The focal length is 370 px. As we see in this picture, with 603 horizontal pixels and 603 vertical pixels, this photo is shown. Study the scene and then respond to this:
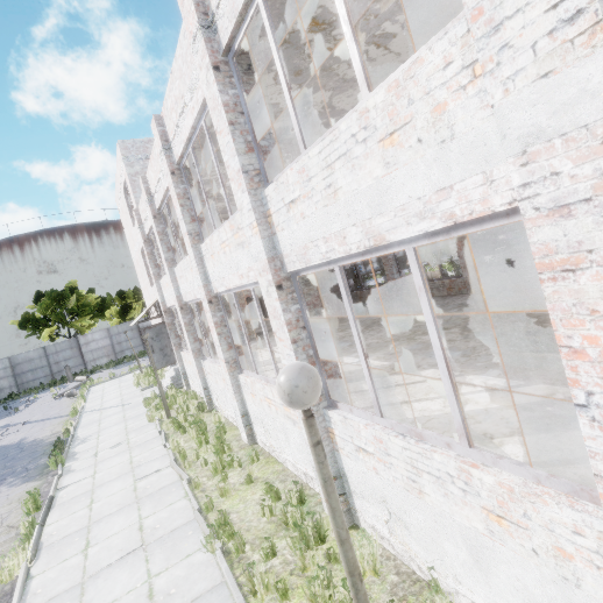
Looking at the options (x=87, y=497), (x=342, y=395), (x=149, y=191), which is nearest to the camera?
(x=342, y=395)

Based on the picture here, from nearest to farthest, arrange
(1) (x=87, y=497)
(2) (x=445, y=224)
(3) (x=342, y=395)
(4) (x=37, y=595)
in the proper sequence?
(2) (x=445, y=224) < (3) (x=342, y=395) < (4) (x=37, y=595) < (1) (x=87, y=497)

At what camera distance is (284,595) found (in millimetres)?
5132

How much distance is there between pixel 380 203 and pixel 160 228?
11.8 metres

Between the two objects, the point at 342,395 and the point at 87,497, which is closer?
the point at 342,395

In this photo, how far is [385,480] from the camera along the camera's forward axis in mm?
4972

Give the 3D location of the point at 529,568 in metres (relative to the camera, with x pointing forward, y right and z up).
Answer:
(3.37, 1.93, -2.25)

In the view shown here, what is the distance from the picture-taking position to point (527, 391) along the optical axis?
6.15 m

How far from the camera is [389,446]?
15.3 feet

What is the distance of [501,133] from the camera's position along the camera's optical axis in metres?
2.21

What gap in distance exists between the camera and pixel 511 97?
2.09 metres

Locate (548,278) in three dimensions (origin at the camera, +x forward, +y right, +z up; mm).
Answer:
(2250, 1480, 145)

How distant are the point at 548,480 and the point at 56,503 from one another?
451 inches

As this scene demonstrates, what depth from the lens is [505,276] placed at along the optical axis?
45.1 feet

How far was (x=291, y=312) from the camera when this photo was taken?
230 inches

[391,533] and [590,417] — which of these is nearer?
[590,417]

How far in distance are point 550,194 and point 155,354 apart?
62.8 ft

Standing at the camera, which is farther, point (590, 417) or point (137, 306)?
point (137, 306)

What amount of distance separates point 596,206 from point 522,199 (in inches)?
15.1

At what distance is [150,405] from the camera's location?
16370mm

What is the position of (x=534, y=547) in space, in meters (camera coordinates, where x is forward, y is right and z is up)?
(3.24, 1.91, -2.00)

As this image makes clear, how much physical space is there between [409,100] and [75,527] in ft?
34.1

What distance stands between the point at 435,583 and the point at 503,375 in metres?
3.73
